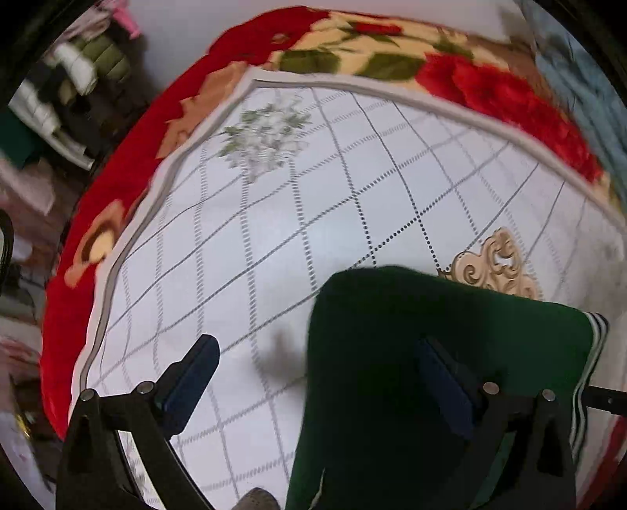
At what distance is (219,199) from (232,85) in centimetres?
30.5

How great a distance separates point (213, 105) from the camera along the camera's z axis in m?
0.35

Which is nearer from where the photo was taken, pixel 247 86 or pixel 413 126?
pixel 413 126

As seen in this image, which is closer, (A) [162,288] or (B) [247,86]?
(A) [162,288]

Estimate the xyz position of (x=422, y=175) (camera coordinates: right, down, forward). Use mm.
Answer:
(125, -105, 240)

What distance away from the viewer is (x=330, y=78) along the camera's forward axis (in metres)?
0.33

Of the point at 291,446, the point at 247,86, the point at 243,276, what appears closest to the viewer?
the point at 291,446

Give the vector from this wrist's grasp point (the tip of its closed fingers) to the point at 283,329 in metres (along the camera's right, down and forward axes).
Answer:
(-0.027, 0.021, 0.077)

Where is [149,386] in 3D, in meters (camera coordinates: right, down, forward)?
(-0.060, 0.044, 0.064)

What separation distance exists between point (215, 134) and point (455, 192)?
0.35 metres

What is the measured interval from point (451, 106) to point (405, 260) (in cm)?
27.9

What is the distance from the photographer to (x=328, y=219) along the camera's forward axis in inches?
9.48

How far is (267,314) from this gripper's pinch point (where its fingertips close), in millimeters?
94

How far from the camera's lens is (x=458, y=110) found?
25.9cm

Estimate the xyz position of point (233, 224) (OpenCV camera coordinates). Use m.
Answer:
(-0.089, -0.047, 0.253)

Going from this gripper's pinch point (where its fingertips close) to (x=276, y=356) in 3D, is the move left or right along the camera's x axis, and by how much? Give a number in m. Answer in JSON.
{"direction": "left", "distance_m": 0.032}

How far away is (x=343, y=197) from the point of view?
0.25 meters

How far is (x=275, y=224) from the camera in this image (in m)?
0.25

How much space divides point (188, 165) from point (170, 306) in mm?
208

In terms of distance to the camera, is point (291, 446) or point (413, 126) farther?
point (413, 126)

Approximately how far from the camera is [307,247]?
0.23 metres

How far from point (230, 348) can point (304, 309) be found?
0.08 m

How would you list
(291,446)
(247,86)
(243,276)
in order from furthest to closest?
(247,86) > (243,276) > (291,446)

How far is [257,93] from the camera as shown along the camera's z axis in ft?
1.13

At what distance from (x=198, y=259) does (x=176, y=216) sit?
0.08 m

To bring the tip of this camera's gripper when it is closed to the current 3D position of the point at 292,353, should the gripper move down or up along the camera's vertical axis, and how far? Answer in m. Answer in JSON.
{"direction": "down", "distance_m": 0.041}

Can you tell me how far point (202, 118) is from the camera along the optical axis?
336 millimetres
